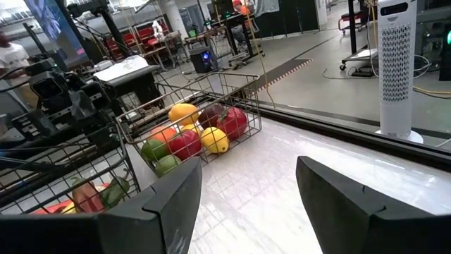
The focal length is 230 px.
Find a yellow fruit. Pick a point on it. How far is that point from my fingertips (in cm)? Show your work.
Where the fingertips would meet: at (250, 167), depth ≈ 10.9 cm
Yellow fruit: at (213, 138), depth ≈ 48.0 cm
Forward = object depth - fingertip depth = 48.0 - 10.9 = 37.1 cm
Right of the fingertips ≈ -4.0 cm
Down from the fingertips ≈ 0.3 cm
Total distance = sqrt(forward^2 + right^2 + down^2) = sqrt(37.1^2 + (-4.0)^2 + 0.3^2) = 37.3 cm
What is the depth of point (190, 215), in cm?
8.7
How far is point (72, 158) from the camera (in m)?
0.705
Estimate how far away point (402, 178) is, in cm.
30.7
